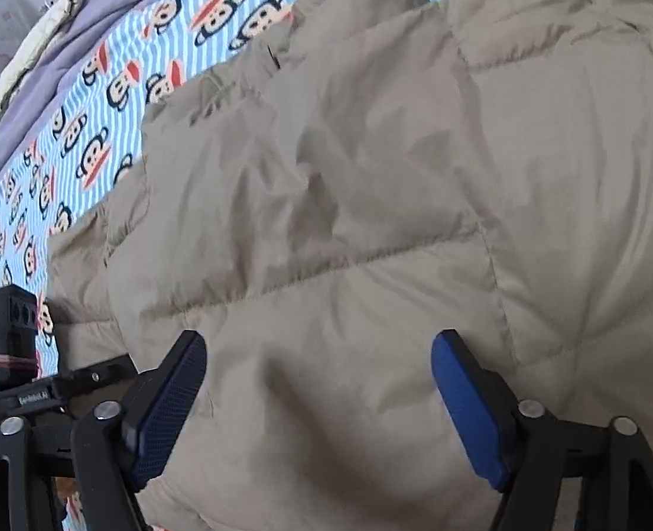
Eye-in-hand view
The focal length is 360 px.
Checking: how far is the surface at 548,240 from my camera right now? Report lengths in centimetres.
roughly 11.3 cm

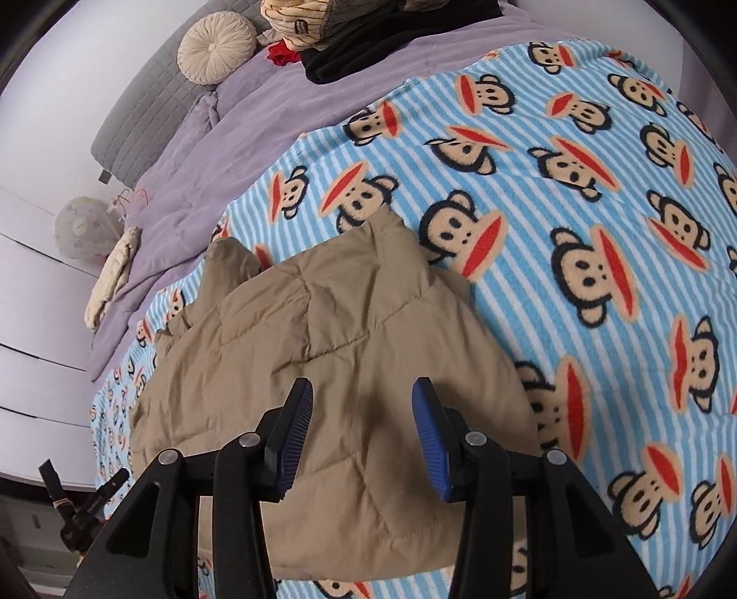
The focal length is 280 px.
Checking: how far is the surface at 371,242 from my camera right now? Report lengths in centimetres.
roughly 19.9 cm

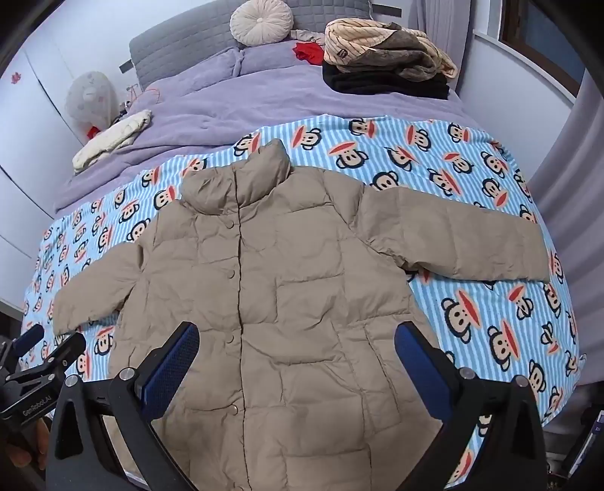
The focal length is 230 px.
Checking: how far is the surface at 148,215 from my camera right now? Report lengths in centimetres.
roughly 48.1 cm

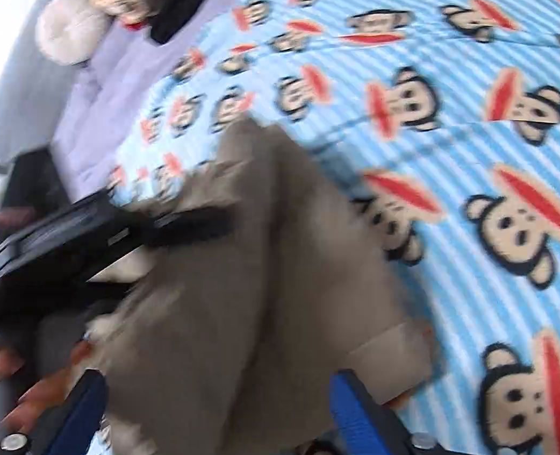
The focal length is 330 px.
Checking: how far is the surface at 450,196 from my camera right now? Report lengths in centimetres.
roughly 22.1 cm

